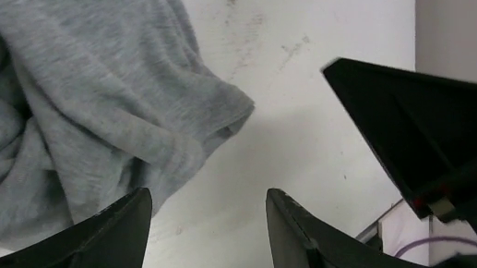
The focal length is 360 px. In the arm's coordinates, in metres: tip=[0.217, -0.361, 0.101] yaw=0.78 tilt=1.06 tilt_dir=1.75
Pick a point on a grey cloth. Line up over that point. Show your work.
Grey cloth: pixel (76, 96)
Going straight down, the gripper lands at: (122, 181)
Gap right in the picture ≈ -0.033 m
Gap up in the picture ≈ 0.043 m
Picture right, in the arm's axes = (cos(yaw), sin(yaw)) = (cos(0.78), sin(0.78)) = (0.711, 0.703)
Picture up, in the arm's axes = (-sin(yaw), cos(yaw)) = (-0.703, 0.711)
Move = gap right · picture right + gap up · picture up = -0.033 · (0.711, 0.703) + 0.043 · (-0.703, 0.711) = (-0.054, 0.007) m
Goal = tip + move = (0.217, -0.361) + (-0.054, 0.007) = (0.163, -0.354) m
Length of the move = √((-0.054)² + 0.007²) = 0.054 m
Lined up before the move (within 0.02 m)? 0.054 ≥ 0.02, so no
